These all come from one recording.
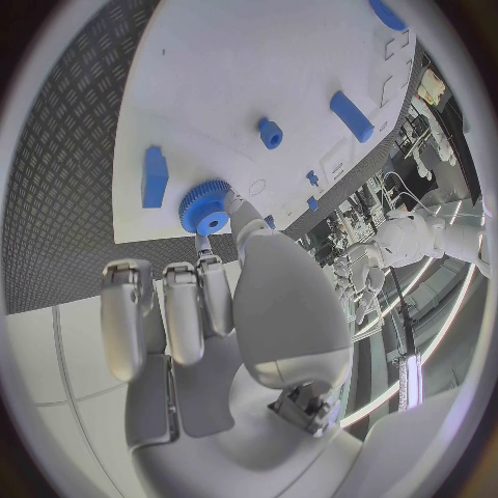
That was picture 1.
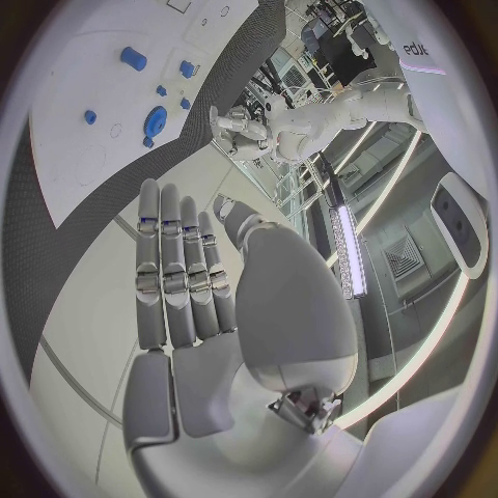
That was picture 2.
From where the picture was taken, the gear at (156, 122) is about 216 millimetres away.
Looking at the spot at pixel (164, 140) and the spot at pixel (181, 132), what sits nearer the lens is the spot at pixel (164, 140).
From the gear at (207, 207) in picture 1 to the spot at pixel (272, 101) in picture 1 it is 90 millimetres.
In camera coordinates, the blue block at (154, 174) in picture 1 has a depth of 62 millimetres.
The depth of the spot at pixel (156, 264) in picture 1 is 212 millimetres.
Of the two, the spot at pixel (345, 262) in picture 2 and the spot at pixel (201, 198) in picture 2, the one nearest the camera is the spot at pixel (345, 262) in picture 2.
